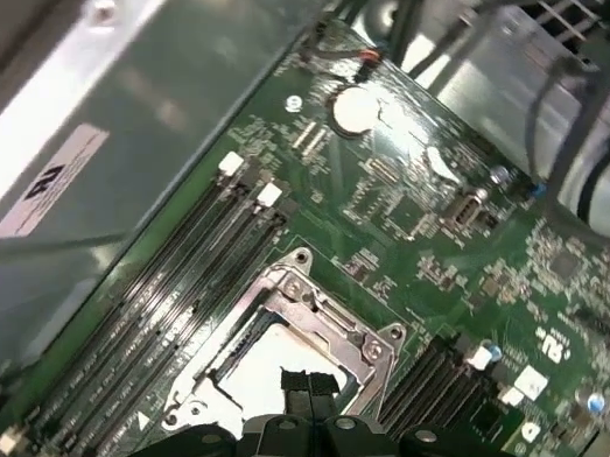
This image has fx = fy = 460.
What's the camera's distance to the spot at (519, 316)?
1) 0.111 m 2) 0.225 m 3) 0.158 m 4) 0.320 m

2

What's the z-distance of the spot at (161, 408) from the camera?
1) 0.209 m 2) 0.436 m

1

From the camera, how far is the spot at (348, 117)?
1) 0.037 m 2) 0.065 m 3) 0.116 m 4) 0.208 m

4

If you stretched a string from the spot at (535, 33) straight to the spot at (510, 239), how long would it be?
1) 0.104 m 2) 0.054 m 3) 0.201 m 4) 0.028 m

1

